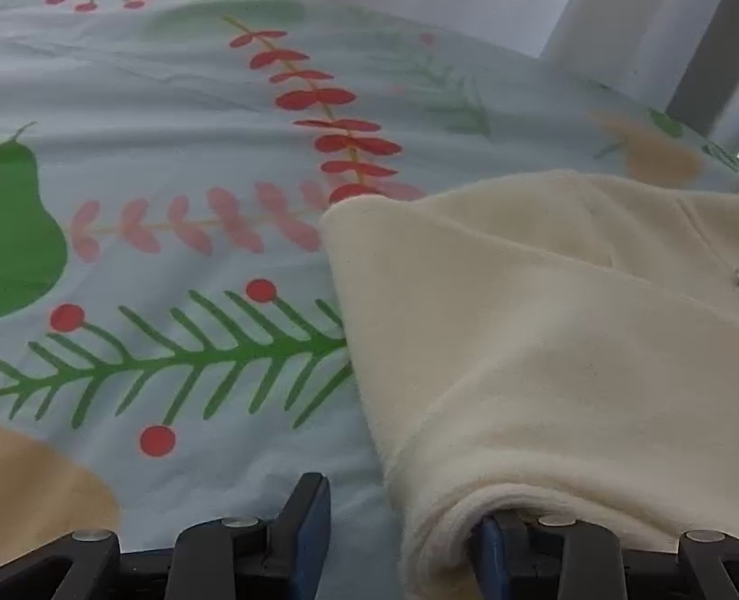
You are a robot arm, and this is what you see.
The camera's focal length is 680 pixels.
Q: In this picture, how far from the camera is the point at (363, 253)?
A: Approx. 20.3 centimetres
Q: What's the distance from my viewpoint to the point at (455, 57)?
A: Approx. 33.6 centimetres
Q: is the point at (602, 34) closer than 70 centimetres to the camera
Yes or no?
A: Yes
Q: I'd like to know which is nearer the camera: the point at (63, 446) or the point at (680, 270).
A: The point at (63, 446)
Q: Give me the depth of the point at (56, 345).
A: Approx. 18.4 centimetres
